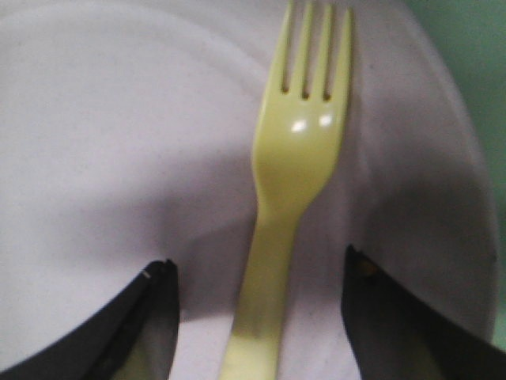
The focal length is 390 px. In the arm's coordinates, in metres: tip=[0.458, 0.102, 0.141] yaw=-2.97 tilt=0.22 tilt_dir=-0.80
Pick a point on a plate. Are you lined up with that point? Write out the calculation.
Plate: at (130, 98)
Spot straight below the gripper: (263, 275)
Gap right in the image ≈ -0.043 m
Gap up in the image ≈ 0.057 m
Image right, in the arm's axes = (cos(yaw), sin(yaw)) = (cos(-2.97), sin(-2.97)) = (-0.985, -0.171)
Image up, in the arm's axes = (-sin(yaw), cos(yaw)) = (0.171, -0.985)
Move = gap right × image right + gap up × image up = -0.043 × (-0.985, -0.171) + 0.057 × (0.171, -0.985) = (0.052, -0.049) m
Target = tip + move = (0.458, 0.102) + (0.052, -0.049) = (0.510, 0.053) m
Distance to move = √(0.052² + (-0.049)²) = 0.071 m
Lined up (within 0.02 m)? 0.071 ≥ 0.02, so no
